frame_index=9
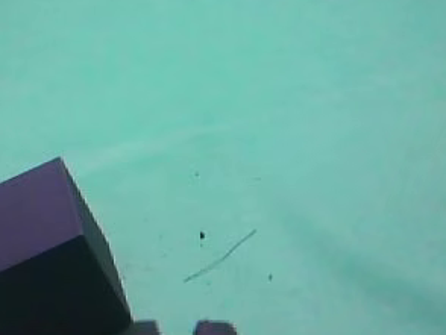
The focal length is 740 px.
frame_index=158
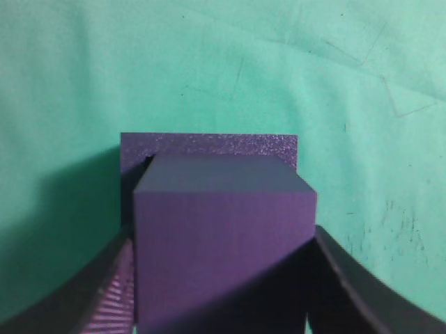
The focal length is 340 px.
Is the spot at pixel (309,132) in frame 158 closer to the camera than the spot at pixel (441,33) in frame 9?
Yes
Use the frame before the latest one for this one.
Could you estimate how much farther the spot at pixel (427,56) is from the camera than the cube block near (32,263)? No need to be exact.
0.11 meters
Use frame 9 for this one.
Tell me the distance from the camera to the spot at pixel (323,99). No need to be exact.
0.37 meters
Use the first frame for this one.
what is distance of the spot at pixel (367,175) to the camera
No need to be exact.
0.32 meters
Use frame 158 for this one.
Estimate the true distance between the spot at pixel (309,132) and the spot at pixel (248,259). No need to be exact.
0.16 meters
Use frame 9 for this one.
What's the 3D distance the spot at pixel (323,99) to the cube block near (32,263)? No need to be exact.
0.18 meters
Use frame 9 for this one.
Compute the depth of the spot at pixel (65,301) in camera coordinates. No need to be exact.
0.28 meters
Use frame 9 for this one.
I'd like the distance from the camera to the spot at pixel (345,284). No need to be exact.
0.28 meters
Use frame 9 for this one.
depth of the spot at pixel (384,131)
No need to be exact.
0.34 meters
